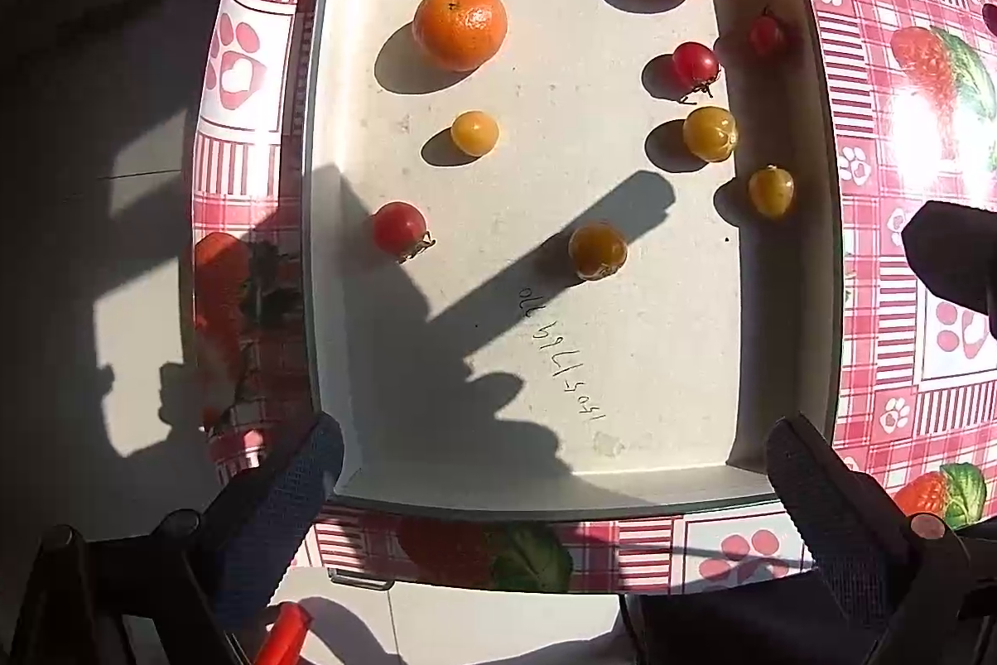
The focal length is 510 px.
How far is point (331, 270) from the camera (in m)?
0.21
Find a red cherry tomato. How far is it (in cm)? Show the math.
Location: (402, 235)
Edges: (385, 204), (413, 255)
Apparent span = √((413 − 385)² + (255 − 204)²) = 58 px
Actual span ≈ 2.4 cm
Depth = focal length × actual span / apparent span = 510 × 2.4 / 58 = 21.1 cm
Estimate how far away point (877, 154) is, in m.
0.21
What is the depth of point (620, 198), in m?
0.21
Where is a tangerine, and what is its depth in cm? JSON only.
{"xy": [461, 26], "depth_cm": 18.3}
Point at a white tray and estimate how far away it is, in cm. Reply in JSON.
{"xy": [438, 359], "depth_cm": 21.7}
